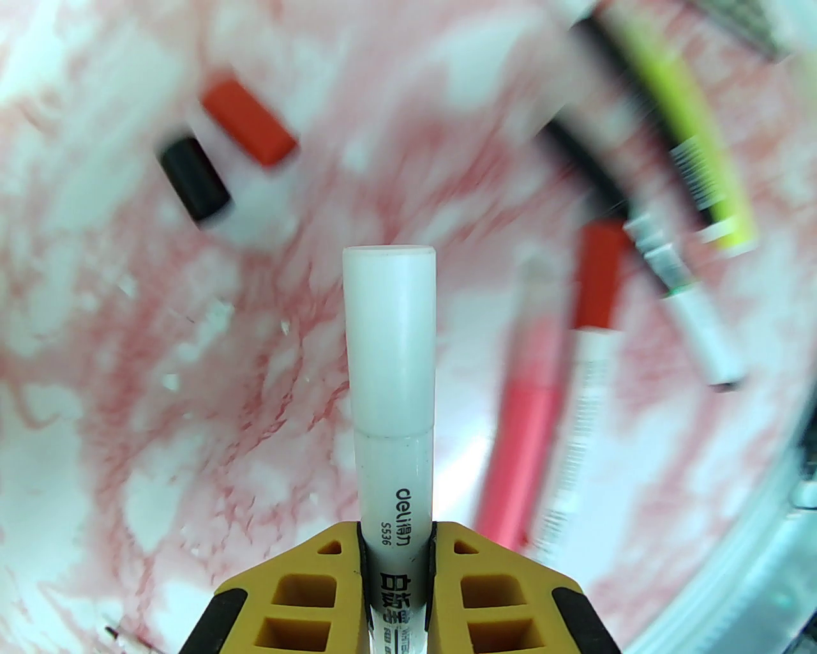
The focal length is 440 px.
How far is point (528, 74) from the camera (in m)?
0.140
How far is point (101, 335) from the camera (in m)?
0.129
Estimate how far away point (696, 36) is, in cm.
14.9
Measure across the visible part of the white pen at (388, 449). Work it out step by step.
True span ≈ 1.3 cm
Endpoints: (355, 449), (432, 449)
Span in the image = 432 - 355 = 77 px
